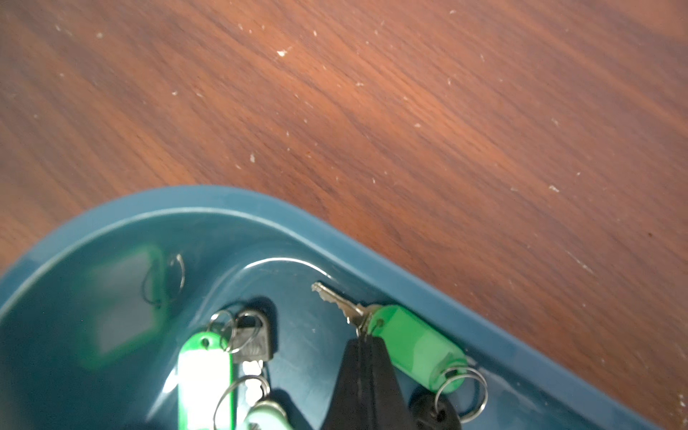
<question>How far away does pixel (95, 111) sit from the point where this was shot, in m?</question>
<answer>0.121 m</answer>
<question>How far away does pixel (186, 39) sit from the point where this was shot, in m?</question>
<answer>0.128 m</answer>
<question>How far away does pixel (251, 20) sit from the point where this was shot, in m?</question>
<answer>0.131 m</answer>
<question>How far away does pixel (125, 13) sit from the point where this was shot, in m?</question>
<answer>0.128 m</answer>
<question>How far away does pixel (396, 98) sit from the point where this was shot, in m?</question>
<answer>0.131 m</answer>
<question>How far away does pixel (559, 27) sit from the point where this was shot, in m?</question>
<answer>0.141 m</answer>
